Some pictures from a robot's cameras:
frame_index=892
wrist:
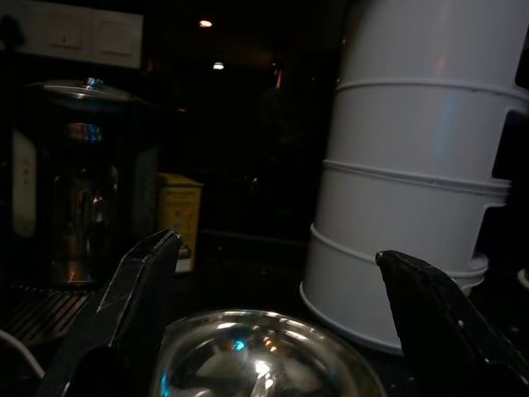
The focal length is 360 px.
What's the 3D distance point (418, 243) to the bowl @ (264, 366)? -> 22.7cm
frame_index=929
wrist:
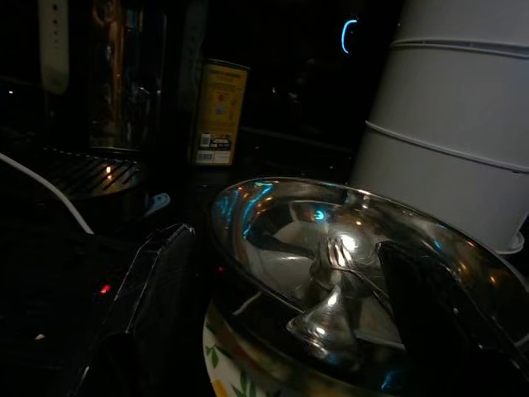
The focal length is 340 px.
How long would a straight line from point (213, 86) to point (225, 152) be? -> 9.4cm
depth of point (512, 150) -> 33.5cm
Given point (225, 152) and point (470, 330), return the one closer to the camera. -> point (470, 330)
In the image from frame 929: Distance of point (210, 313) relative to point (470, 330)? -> 9.5cm
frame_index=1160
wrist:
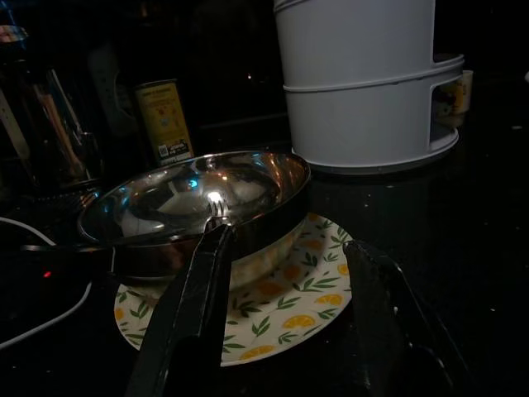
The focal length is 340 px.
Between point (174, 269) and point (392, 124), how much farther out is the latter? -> 21.0cm
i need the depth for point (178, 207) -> 26.6cm
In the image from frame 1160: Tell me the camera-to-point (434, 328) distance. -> 6.9cm
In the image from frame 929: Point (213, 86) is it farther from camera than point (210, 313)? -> yep
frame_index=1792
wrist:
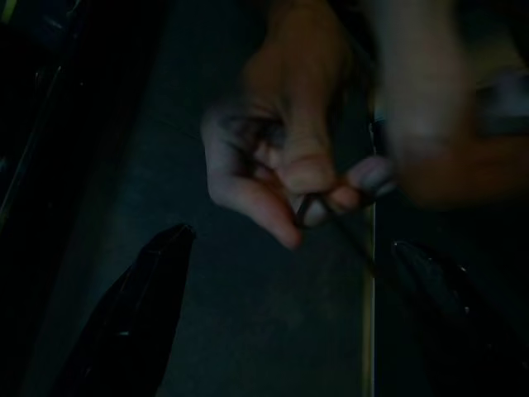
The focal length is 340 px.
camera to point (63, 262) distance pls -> 39.7cm
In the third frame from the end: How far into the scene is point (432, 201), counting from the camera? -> 36.7cm
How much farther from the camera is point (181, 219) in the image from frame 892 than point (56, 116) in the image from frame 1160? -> 13.0cm
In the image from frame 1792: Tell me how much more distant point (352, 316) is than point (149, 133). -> 32.9cm
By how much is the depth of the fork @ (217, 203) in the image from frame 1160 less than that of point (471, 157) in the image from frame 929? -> 7.2cm
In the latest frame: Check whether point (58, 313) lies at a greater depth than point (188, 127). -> nope
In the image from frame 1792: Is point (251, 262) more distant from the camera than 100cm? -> nope
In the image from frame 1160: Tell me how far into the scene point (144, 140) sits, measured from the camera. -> 51.3cm
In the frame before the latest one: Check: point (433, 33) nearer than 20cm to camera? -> nope
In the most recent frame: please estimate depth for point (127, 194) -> 47.0cm
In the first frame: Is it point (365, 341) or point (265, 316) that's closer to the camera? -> point (265, 316)
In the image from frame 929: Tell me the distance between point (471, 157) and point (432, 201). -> 5.9cm
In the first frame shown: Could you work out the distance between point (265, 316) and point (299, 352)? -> 4.1cm
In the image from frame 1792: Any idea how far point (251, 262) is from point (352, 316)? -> 38.3cm
